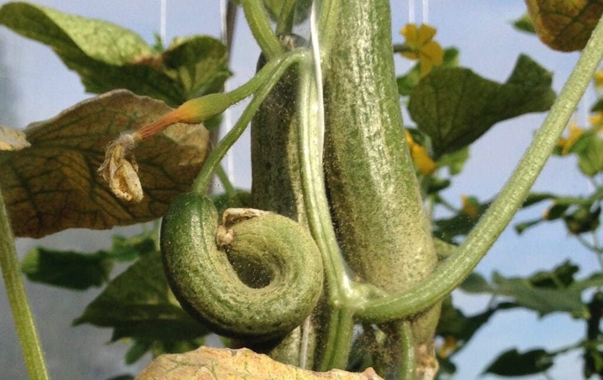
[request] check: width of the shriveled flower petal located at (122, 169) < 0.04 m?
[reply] Yes.
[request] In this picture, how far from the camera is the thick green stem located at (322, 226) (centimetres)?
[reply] 58 cm.
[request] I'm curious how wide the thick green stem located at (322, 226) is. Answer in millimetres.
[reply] 12 mm.
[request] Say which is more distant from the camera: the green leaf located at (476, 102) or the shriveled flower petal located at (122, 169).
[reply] The green leaf.
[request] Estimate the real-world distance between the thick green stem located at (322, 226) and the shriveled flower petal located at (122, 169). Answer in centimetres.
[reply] 11 cm.
